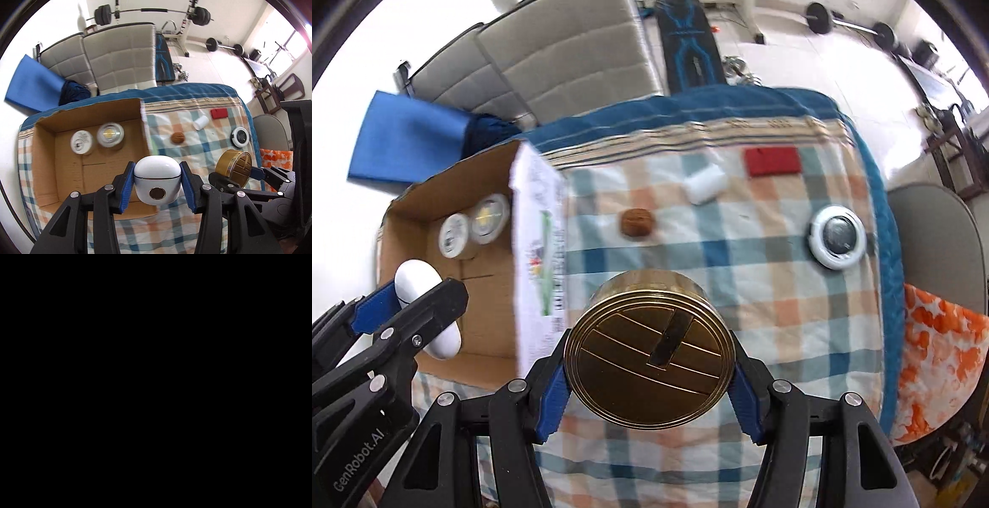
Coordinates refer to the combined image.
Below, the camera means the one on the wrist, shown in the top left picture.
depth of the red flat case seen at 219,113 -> approximately 37 cm
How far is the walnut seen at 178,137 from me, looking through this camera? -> approximately 33 cm
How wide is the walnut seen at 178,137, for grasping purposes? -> approximately 4 cm
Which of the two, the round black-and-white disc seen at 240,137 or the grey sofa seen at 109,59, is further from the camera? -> the grey sofa
